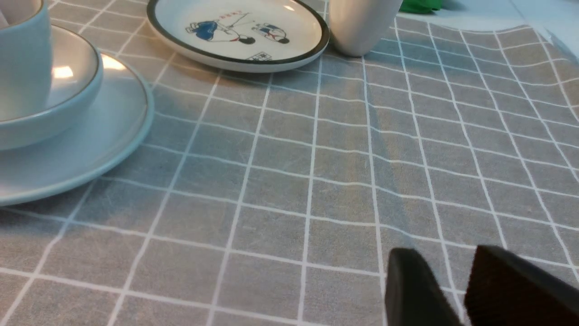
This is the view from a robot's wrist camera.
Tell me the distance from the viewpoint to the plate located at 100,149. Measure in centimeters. 27.8 cm
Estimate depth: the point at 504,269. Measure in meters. 0.095 m
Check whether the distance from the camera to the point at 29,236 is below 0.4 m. yes
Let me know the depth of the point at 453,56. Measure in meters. 0.520 m
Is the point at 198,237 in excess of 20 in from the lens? no
